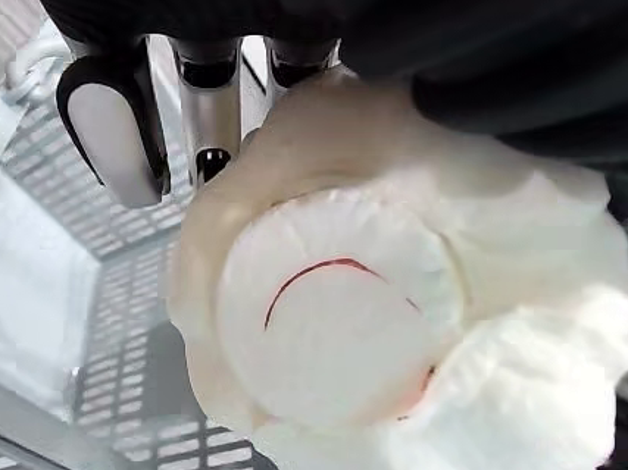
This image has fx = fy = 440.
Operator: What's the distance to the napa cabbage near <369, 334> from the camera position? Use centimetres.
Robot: 8.5
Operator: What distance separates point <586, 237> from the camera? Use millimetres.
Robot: 77
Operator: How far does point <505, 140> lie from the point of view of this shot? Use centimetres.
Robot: 7.0
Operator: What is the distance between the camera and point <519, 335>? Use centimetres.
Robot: 7.5
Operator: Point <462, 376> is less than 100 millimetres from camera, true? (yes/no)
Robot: yes
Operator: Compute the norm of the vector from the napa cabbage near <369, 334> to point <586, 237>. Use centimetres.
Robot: 3.8
